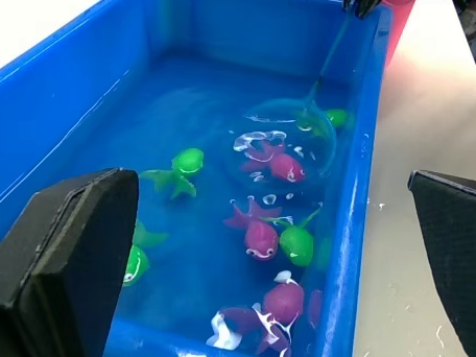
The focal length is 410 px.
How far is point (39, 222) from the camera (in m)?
0.07
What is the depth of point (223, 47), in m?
0.35
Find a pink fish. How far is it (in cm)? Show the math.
Pixel: (286, 168)
Edges: (244, 152), (300, 166)
Size in pixels = sqrt((300 - 244)^2 + (166 - 152)^2) = 58 px
Physical size ≈ 3.8 cm
Depth = focal length * physical size / size in pixels = 410 * 3.8 / 58 = 26.9 cm
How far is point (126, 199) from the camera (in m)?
0.09
